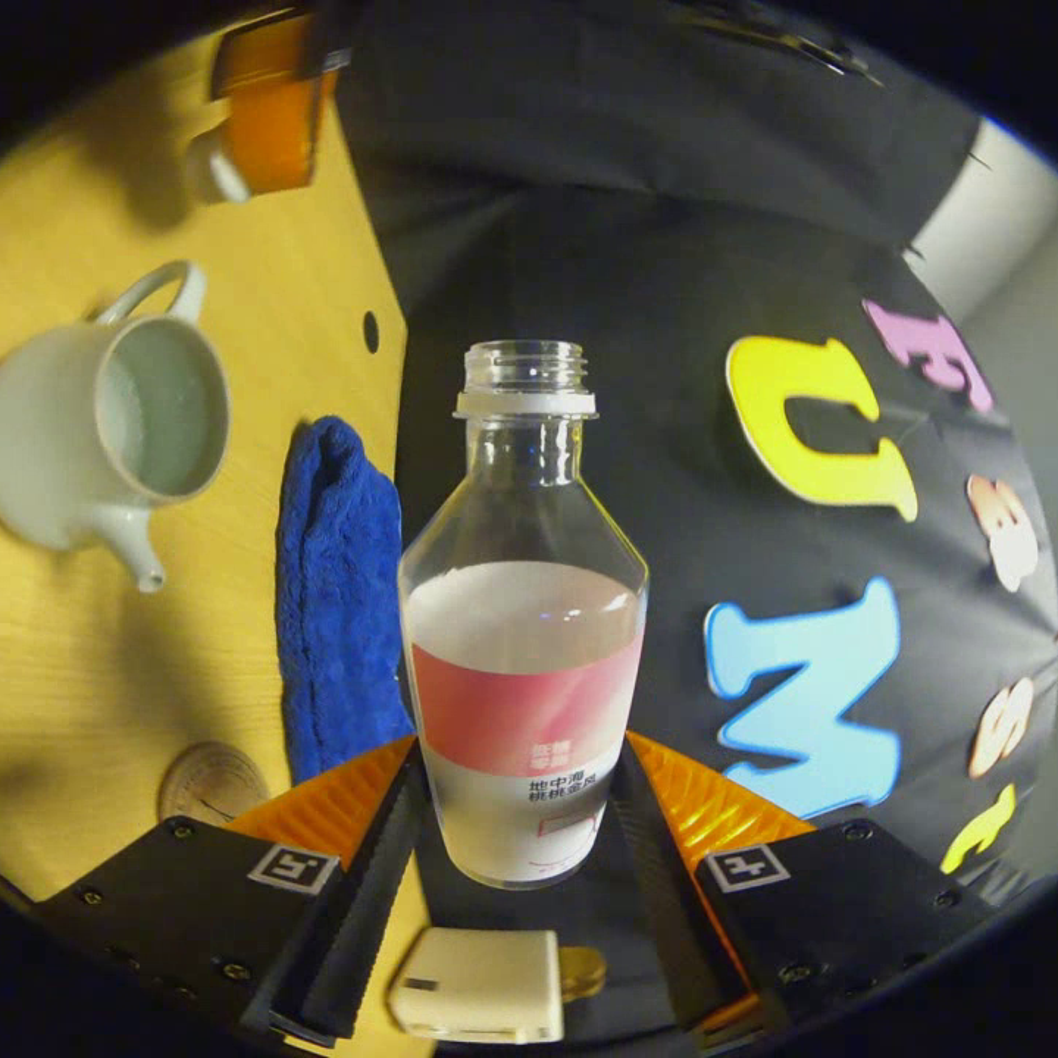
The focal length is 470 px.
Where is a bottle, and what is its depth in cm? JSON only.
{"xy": [519, 567], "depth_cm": 9.1}
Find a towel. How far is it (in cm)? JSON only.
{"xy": [335, 538], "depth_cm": 31.3}
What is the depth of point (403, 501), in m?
0.577
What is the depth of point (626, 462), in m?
0.565
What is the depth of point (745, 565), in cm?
52.1
